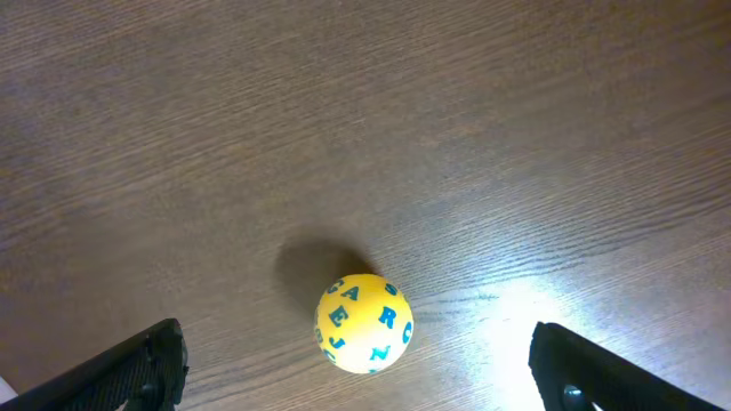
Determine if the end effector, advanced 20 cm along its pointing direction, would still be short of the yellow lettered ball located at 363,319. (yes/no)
no
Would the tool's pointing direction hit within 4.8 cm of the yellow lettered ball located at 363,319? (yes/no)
no
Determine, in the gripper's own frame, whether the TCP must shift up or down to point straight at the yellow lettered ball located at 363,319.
down
